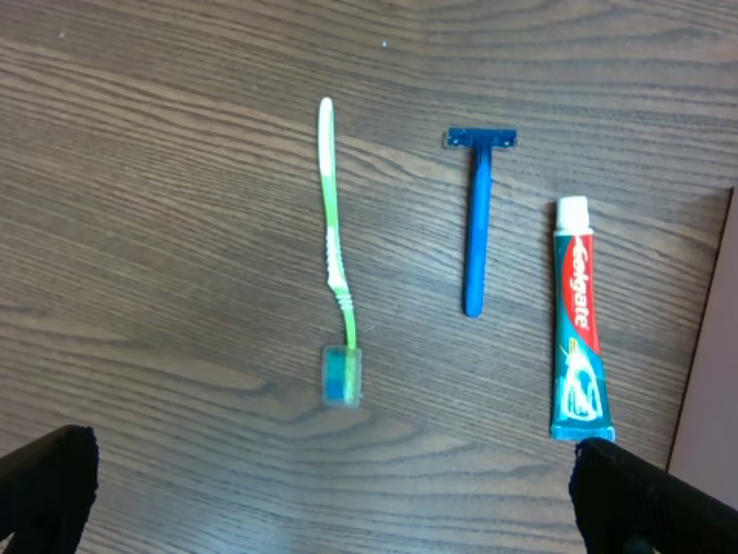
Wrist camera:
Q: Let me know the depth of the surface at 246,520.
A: about 31.1 cm
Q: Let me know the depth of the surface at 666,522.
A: about 7.2 cm
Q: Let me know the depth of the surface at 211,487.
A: about 31.0 cm
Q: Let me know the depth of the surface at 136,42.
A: about 31.1 cm
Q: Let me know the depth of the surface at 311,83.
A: about 31.4 cm
